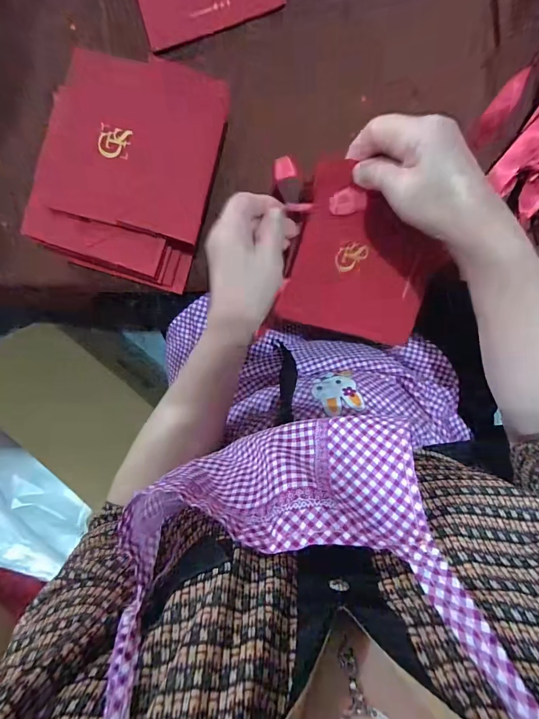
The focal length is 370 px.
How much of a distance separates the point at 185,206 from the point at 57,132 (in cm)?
13.0

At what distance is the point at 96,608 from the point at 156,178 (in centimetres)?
32.7

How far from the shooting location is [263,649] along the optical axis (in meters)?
0.16

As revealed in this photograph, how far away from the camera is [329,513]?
0.640 feet

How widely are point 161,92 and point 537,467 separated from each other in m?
0.44

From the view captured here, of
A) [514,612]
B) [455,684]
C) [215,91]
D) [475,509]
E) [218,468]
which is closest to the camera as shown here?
[455,684]

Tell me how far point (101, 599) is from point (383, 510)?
17.3 cm

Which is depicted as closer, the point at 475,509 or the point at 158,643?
the point at 158,643

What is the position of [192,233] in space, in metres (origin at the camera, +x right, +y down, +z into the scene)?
(-0.070, -0.114, 0.332)

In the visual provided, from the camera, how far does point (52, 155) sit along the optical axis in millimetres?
327

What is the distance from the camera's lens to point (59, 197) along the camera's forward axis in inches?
12.99

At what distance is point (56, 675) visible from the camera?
0.546 feet

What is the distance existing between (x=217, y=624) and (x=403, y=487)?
0.388ft

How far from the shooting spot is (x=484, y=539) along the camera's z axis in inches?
7.98

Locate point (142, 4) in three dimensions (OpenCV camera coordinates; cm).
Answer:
(-12.9, -36.0, 37.2)

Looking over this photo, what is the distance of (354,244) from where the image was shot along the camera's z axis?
0.33 m

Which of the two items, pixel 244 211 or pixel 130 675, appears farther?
pixel 244 211

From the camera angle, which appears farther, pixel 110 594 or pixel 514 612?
pixel 110 594

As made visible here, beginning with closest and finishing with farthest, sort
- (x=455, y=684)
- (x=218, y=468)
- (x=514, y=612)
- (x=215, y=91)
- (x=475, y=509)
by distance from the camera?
1. (x=455, y=684)
2. (x=514, y=612)
3. (x=475, y=509)
4. (x=218, y=468)
5. (x=215, y=91)

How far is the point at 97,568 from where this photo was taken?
0.23 meters

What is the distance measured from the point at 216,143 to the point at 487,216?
0.23 m

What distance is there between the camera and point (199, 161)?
32.7 centimetres

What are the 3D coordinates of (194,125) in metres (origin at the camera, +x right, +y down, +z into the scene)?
(-0.065, -0.204, 0.319)
